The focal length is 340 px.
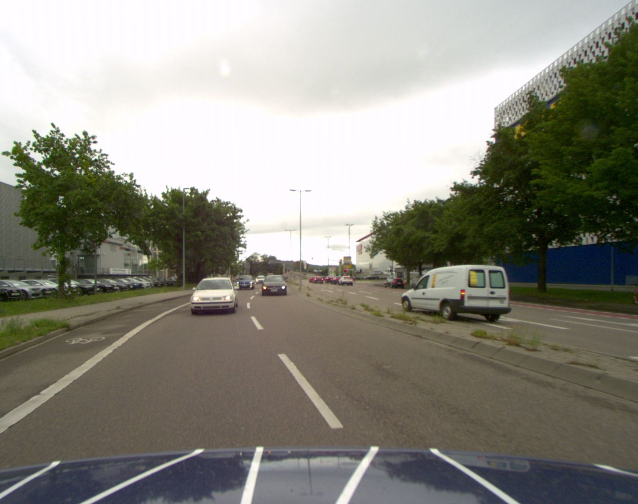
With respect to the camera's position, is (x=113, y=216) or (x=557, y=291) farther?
(x=557, y=291)

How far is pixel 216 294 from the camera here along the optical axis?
12.7 m

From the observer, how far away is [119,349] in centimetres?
705

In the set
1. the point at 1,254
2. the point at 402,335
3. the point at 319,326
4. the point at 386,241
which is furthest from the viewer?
the point at 386,241

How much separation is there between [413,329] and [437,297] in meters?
3.56

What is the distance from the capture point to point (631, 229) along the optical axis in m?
24.3

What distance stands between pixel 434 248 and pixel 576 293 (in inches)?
588

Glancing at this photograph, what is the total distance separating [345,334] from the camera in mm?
9001

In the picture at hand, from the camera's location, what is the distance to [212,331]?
31.1 feet

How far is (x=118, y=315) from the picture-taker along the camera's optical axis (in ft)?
42.1

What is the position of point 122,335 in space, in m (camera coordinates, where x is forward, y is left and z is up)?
(8.78, 5.68, -2.37)

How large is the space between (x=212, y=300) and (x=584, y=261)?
48.9 m

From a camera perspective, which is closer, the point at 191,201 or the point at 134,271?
the point at 191,201

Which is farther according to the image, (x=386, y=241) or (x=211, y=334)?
(x=386, y=241)

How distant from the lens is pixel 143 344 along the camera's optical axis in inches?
301

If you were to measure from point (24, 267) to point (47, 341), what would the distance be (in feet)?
122

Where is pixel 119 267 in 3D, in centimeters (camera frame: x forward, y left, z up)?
(5589, 3616, -261)

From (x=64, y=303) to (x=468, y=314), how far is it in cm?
1686

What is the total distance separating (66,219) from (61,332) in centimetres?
804

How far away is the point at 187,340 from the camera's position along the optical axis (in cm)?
806

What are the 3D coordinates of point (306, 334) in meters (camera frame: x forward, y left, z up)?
(8.82, 0.39, -2.17)

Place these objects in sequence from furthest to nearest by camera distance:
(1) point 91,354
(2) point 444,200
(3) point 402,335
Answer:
(2) point 444,200, (3) point 402,335, (1) point 91,354

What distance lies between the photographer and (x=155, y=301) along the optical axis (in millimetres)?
18606
